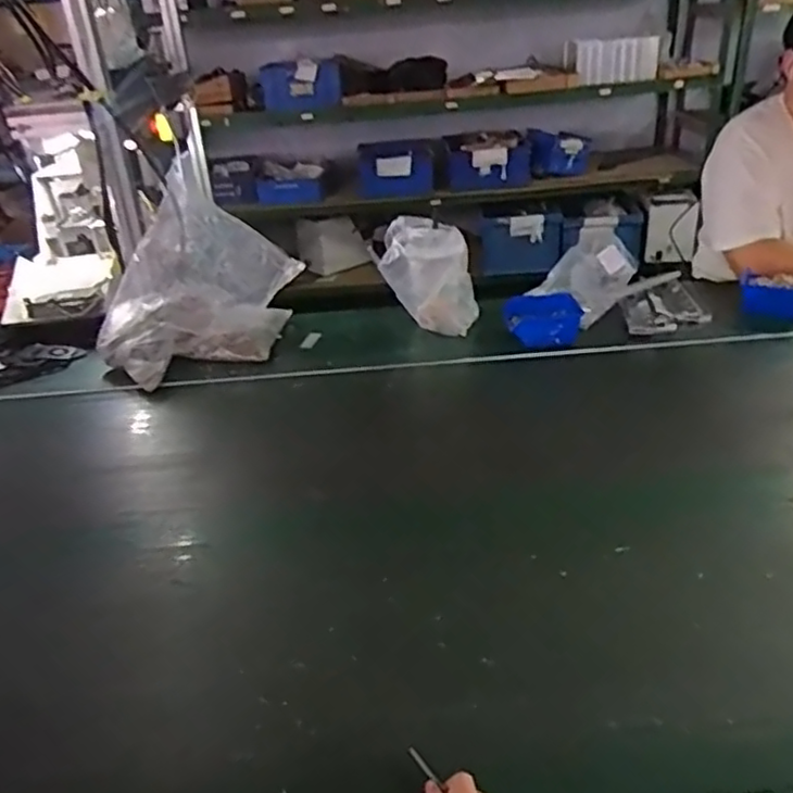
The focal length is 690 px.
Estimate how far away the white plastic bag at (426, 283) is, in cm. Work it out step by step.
Edges: (426, 217), (426, 330)
Actual size ≈ 21.9 cm
Apparent size = 330 - 217 = 113 px
Depth = focal length * actual size / apparent size = 690 * 21.9 / 113 = 133.7 cm
